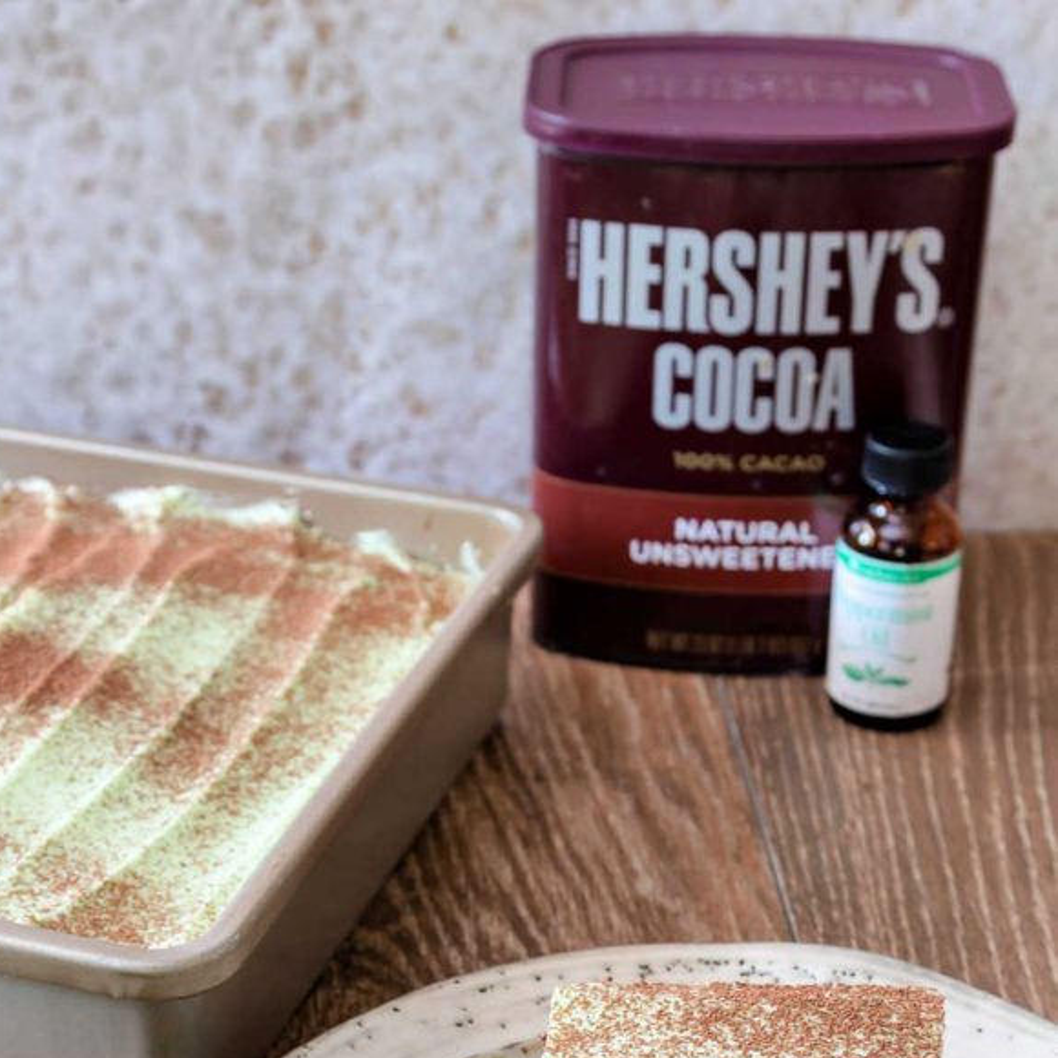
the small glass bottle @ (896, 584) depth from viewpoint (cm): 88
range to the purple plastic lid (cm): 89
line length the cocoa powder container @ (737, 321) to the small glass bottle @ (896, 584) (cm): 8
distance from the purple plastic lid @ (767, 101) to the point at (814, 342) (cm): 7
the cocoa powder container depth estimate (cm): 88
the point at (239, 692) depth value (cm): 87
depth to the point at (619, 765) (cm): 91
